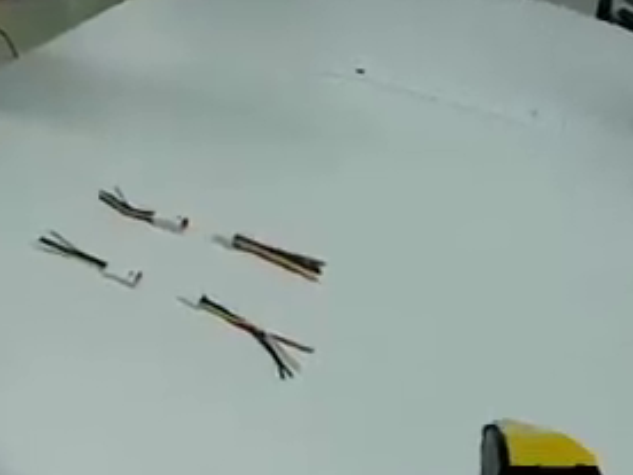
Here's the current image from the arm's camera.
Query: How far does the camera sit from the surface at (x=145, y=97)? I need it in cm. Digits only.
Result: 50.8
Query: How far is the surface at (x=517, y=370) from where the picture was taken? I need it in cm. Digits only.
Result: 28.5
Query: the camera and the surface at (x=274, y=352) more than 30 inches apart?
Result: no
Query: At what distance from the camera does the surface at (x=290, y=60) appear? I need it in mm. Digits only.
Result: 587
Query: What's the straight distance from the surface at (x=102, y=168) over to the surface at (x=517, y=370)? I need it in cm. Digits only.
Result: 38.0
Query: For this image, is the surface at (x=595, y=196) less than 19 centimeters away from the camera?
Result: no
